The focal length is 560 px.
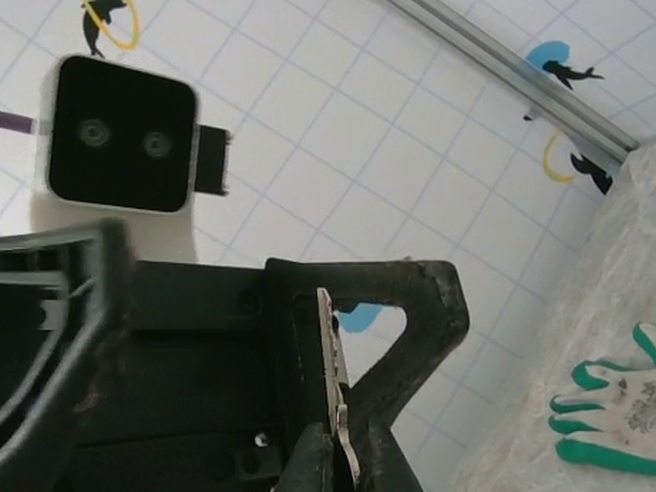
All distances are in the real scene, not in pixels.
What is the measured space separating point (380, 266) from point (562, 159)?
28.77 inches

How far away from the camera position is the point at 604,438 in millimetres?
441

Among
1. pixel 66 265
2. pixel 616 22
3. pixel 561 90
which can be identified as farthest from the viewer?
pixel 561 90

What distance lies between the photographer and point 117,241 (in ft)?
0.258

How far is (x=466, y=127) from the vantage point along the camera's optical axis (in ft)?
2.492

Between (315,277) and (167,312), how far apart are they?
0.041 m

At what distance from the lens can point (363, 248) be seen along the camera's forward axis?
2.381 feet

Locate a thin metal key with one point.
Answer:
(330, 350)

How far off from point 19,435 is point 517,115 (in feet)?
2.564

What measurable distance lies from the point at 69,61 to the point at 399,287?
0.109m

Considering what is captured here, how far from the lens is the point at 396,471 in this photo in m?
0.073

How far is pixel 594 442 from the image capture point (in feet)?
1.464

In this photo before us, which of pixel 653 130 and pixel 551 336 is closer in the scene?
pixel 551 336

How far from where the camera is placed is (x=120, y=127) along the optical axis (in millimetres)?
162

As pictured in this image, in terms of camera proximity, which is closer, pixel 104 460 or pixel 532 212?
pixel 104 460

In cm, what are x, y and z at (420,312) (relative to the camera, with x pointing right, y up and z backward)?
(2.0, -1.4, -12.1)

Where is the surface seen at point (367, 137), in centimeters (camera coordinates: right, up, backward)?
(5.3, 14.4, -73.9)

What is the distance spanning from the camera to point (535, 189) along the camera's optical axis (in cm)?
76.6
